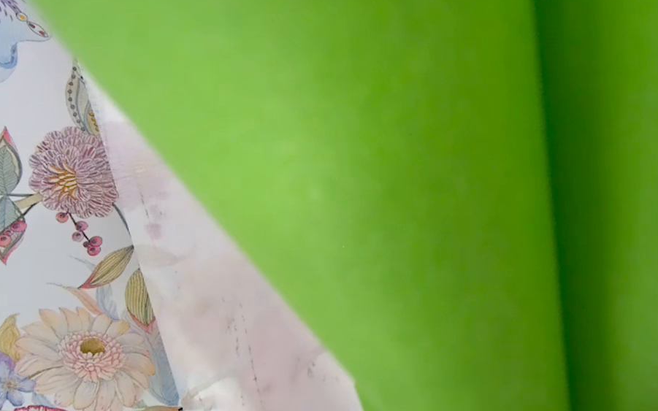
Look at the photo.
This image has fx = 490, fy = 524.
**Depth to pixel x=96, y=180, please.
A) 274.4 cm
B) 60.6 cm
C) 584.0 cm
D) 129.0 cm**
B) 60.6 cm

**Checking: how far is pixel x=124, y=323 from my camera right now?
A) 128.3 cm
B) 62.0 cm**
B) 62.0 cm

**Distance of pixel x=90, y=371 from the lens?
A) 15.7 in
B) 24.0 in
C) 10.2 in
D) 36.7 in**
B) 24.0 in

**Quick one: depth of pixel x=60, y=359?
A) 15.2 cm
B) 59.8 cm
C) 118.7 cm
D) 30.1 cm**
B) 59.8 cm

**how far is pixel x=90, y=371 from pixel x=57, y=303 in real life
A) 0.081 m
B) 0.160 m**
A) 0.081 m

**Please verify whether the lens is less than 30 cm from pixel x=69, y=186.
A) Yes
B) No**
B) No

